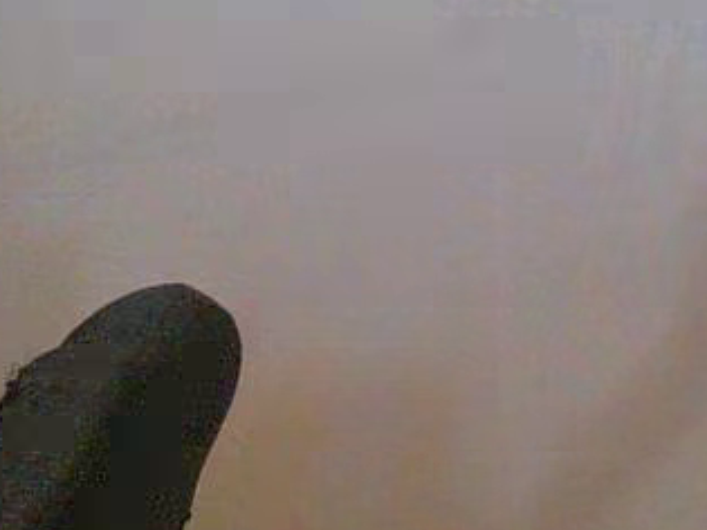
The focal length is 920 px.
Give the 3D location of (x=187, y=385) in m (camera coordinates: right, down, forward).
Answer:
(-0.016, 0.012, 0.090)

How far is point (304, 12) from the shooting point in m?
0.341

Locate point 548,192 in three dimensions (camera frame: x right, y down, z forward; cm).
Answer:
(9.8, -3.6, 45.0)

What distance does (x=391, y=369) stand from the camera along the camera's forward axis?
0.497m

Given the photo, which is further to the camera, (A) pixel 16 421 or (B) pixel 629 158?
(B) pixel 629 158

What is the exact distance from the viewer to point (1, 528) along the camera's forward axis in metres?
0.064

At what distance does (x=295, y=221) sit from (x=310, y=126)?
0.158ft

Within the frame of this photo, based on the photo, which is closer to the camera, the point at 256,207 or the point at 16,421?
the point at 16,421

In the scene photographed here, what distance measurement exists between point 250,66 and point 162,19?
38mm

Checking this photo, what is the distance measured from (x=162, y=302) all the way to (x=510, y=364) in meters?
0.452

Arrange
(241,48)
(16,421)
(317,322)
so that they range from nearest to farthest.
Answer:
(16,421), (241,48), (317,322)

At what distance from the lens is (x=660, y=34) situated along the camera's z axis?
0.408 m

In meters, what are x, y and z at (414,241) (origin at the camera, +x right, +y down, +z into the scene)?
(0.030, -0.011, 0.441)

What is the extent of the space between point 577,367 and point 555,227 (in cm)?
12.1

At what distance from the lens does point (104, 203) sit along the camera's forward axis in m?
0.366

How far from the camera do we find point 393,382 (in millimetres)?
504

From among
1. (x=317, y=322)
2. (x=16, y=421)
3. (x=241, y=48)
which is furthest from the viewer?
(x=317, y=322)

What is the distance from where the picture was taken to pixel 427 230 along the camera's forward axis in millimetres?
440

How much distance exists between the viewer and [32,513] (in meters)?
0.065

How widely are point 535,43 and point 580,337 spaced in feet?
0.693

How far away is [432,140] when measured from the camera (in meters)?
0.403

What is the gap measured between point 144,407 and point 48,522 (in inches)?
0.62

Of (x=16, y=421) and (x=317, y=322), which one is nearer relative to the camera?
(x=16, y=421)
